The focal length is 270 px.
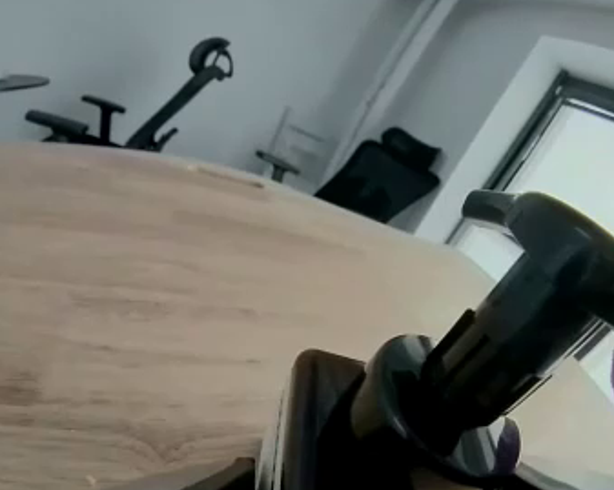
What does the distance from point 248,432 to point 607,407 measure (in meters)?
0.644

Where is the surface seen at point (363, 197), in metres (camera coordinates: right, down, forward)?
(0.276, -0.244, 1.402)

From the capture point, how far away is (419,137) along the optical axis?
5.006ft

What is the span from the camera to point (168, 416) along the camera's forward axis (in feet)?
0.361

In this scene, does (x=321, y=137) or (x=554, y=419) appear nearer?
(x=554, y=419)

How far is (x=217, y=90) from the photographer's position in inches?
68.80

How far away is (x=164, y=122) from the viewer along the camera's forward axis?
3.632ft

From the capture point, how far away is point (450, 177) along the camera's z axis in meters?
1.261

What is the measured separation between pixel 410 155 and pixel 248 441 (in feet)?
4.982

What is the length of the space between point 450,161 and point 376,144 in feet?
1.364

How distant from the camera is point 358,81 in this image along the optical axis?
189.8 centimetres

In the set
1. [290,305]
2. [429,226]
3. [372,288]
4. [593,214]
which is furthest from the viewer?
[429,226]

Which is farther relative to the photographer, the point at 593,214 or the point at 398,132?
the point at 398,132

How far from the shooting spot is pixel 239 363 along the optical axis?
15.2 cm

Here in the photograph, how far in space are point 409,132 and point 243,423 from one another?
1810 mm

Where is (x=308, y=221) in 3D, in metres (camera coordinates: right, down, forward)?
(0.002, -0.034, 0.411)

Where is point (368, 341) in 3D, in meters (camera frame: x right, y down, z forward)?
(0.049, 0.078, 0.210)

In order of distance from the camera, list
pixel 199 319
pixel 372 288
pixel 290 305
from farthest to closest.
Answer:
pixel 372 288
pixel 290 305
pixel 199 319

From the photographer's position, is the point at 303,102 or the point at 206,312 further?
the point at 303,102

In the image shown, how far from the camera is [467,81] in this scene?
1.295m

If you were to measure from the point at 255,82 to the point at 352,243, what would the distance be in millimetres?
1772

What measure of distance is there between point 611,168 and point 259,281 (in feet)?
4.967

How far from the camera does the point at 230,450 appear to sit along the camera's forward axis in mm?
104
